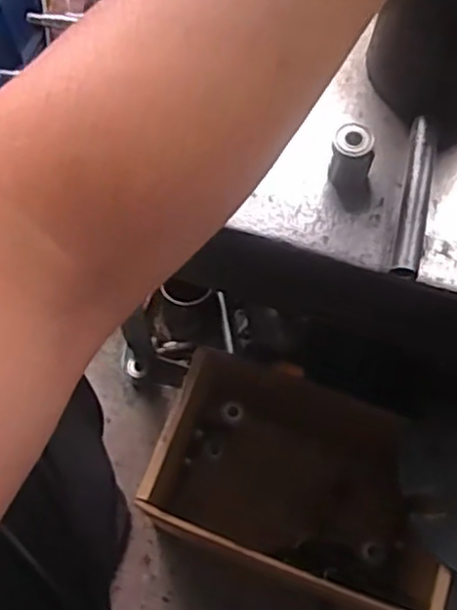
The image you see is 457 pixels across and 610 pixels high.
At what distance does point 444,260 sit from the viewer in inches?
20.91

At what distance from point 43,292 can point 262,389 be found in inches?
27.98

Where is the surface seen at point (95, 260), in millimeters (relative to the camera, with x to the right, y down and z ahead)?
(-44, -15, 219)

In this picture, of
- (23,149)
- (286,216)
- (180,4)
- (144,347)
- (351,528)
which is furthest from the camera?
(144,347)

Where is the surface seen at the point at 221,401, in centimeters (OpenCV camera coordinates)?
(-1.0, 12.8, 90.3)

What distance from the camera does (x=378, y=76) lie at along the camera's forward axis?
58.3cm

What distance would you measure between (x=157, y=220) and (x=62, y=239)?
0.038 meters

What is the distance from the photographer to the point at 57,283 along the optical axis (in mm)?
211

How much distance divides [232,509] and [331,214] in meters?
0.470

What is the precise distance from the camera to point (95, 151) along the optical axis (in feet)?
0.673

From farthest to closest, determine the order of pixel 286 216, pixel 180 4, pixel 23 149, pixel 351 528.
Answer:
1. pixel 351 528
2. pixel 286 216
3. pixel 180 4
4. pixel 23 149

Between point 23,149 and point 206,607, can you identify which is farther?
point 206,607

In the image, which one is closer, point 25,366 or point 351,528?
point 25,366

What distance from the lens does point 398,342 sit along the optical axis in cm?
84.6

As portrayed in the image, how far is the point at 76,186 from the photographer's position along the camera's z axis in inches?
8.07

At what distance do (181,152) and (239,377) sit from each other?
70.6 centimetres

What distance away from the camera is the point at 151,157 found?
215 mm

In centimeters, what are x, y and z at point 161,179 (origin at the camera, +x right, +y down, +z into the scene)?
(-2.2, -4.1, 22.2)

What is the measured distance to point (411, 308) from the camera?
0.842 meters

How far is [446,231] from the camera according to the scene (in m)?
0.693

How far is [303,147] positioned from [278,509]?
47.9 cm

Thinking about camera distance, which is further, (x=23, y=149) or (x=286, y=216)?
(x=286, y=216)

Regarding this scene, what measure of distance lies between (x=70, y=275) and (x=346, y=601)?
57.8cm
